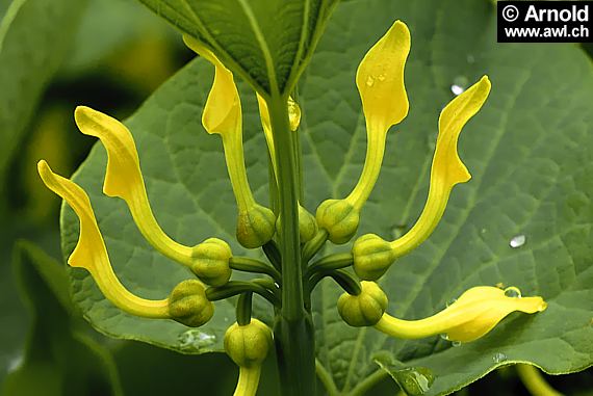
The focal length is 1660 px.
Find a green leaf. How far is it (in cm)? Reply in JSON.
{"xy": [175, 209], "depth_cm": 25.1}
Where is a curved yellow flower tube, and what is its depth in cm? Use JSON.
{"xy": [379, 123], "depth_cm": 20.2}
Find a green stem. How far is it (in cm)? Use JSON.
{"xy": [238, 290], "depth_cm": 19.4}
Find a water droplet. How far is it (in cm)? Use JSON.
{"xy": [415, 379], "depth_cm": 21.6}
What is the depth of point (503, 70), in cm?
25.9
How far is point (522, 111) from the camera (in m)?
0.25
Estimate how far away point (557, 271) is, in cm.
23.1
